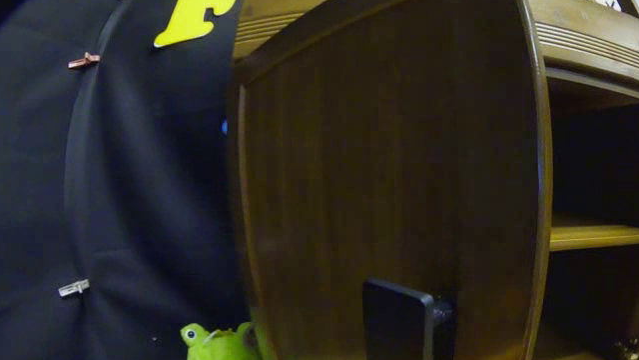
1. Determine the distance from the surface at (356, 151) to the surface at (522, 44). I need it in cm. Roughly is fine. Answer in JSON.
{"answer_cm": 11}
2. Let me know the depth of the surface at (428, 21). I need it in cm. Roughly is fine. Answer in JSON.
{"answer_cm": 13}
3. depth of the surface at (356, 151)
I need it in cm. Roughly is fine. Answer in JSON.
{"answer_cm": 18}
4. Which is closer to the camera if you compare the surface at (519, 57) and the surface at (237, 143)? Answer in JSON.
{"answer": "surface at (519, 57)"}
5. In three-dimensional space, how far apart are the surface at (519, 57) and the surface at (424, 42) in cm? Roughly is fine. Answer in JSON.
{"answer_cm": 5}
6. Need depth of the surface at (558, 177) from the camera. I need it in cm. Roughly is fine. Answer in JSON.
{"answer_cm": 53}
